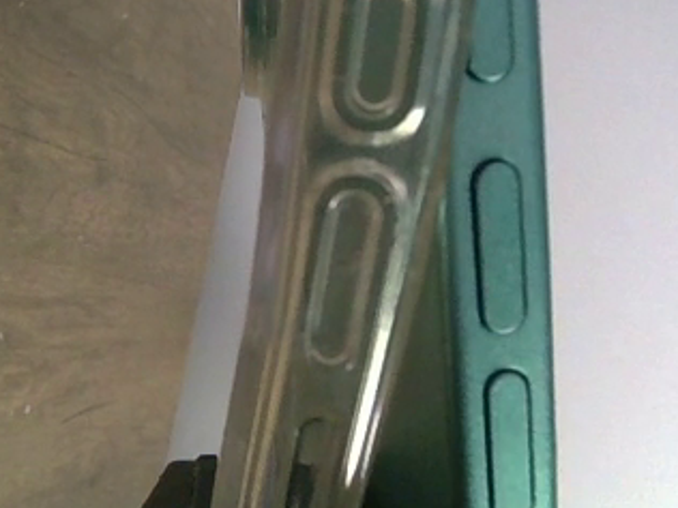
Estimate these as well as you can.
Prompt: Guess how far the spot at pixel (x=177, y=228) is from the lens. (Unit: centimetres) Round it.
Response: 64 cm

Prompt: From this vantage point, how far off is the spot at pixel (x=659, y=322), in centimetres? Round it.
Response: 74 cm

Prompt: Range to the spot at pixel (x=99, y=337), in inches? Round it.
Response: 21 in

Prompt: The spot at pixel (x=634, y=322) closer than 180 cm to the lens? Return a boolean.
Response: true

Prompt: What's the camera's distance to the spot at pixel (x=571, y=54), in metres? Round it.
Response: 0.76 m

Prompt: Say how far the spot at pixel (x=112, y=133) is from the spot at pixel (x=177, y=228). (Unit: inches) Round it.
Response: 6 in

